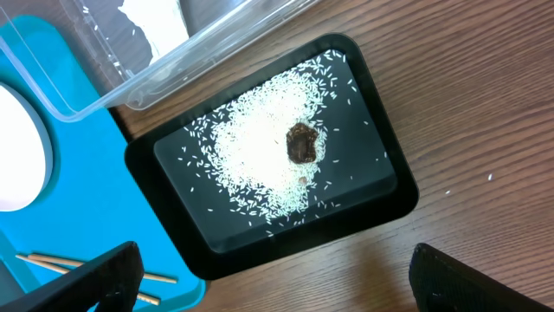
In this wrist-cam shot, is the small brown scrap on the left or the right side of the fingers?
a) left b) right
b)
In this wrist-cam shot, is the teal tray seen at (78, 216) on the left or the right side of the fingers?
a) left b) right
a)
In this wrist-cam shot, is the black tray seen at (380, 204) on the left or the right side of the fingers?
a) right b) left
a)
Tell me whether the jaws would still fall short of the small brown scrap once pushed 0.3 m along their axis.
a) Yes b) No
b)
Project the fingertip-to-black tray seen at (380, 204) vector onto the approach axis: how long is it?
a) 0.124 m b) 0.189 m
b)
